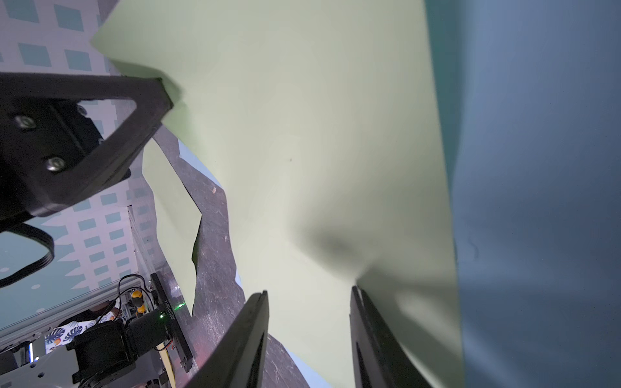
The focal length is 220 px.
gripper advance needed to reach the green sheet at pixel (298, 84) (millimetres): 26
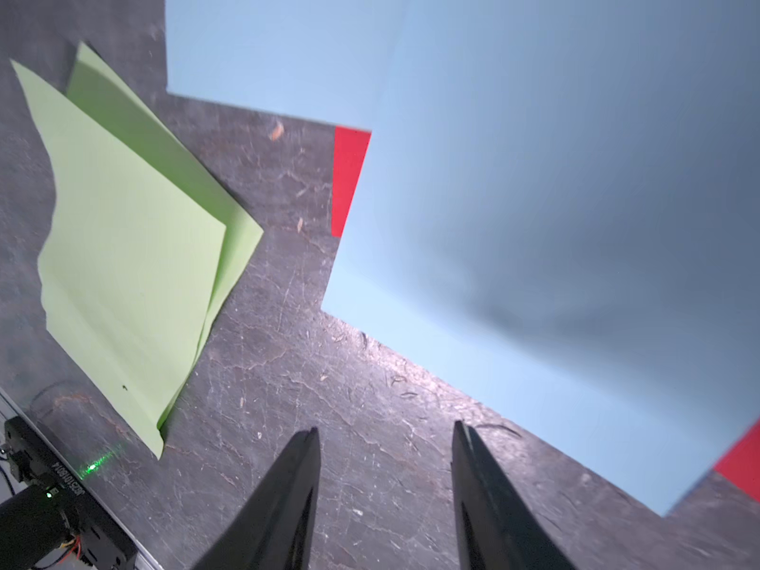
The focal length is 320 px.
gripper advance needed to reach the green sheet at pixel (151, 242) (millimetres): 116
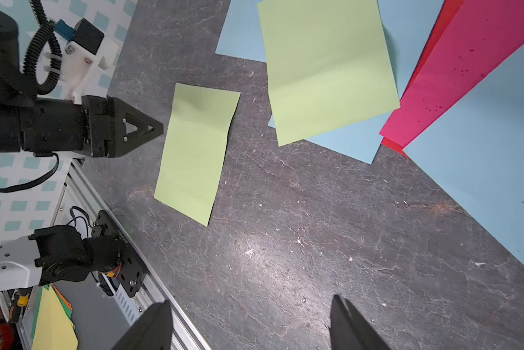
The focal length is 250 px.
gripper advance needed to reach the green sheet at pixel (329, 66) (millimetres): 286
